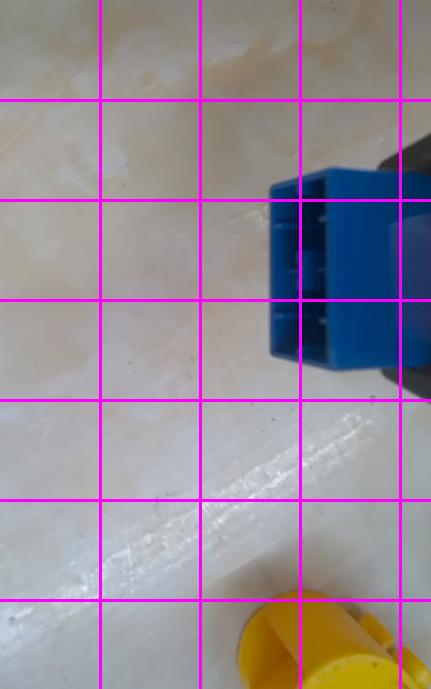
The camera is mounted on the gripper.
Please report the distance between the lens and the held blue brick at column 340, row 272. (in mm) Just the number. 77
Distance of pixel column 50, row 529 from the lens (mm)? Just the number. 154
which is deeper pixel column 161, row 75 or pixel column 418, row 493 pixel column 418, row 493
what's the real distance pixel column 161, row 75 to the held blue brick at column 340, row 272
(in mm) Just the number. 119
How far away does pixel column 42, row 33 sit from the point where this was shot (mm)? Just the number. 145
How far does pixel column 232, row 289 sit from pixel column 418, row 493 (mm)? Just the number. 91
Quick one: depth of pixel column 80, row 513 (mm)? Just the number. 156
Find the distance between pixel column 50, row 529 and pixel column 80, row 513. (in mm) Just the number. 10
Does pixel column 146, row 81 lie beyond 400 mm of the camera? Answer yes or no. No.
